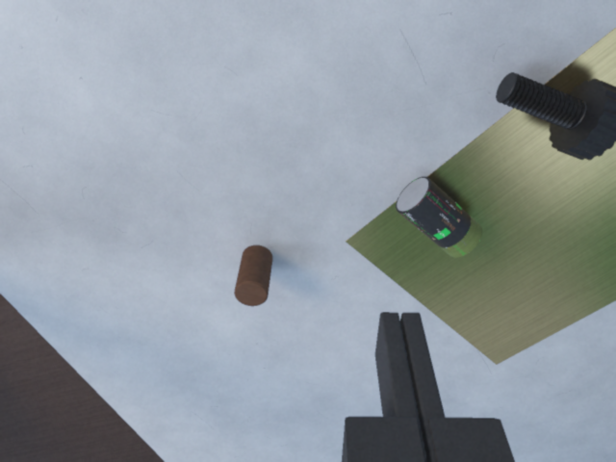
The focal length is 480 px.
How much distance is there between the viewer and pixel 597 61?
1.018 feet

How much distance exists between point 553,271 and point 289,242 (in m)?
0.229

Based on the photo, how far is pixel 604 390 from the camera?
1.650 ft

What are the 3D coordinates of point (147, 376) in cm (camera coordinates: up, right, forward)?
(-15.4, -16.9, 50.7)

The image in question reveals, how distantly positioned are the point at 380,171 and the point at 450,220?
6.3cm

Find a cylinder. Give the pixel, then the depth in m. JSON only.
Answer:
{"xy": [254, 275], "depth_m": 0.369}

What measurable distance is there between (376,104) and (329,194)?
0.259 ft

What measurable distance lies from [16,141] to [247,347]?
269 millimetres

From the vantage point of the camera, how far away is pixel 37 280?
0.431 metres

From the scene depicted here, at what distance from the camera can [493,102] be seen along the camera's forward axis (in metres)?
0.328

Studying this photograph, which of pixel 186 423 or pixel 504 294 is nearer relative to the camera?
pixel 504 294

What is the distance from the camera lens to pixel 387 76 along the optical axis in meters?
0.319

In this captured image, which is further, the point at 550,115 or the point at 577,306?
the point at 577,306

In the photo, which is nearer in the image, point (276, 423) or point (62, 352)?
point (62, 352)

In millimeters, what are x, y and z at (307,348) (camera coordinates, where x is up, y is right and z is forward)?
(-117, 0, 476)

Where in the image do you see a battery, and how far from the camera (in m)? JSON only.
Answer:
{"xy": [439, 217], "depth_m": 0.344}

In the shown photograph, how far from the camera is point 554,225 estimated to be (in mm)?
384

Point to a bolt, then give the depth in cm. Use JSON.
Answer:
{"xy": [573, 115], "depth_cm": 29.7}

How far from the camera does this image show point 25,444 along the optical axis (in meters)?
2.190

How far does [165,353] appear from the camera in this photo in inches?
19.09
